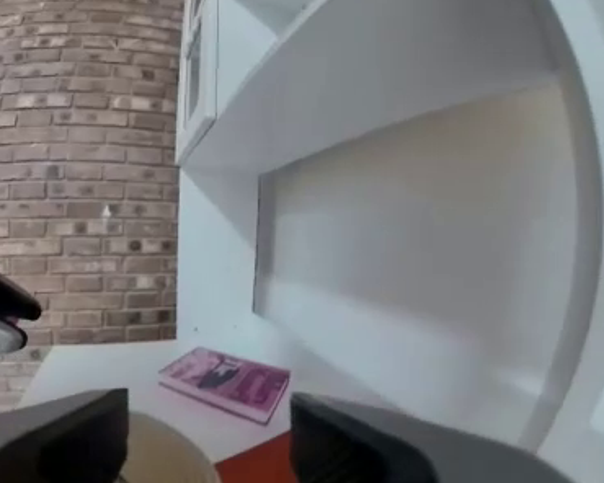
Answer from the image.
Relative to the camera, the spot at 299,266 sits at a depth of seventy-one centimetres.
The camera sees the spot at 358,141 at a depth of fifty-six centimetres.
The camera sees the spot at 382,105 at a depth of thirty-five centimetres.
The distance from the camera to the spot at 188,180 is sixty centimetres.
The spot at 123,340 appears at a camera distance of sixty centimetres.
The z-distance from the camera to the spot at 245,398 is thirty-seven centimetres.
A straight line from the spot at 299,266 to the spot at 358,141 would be thirty-six centimetres long.
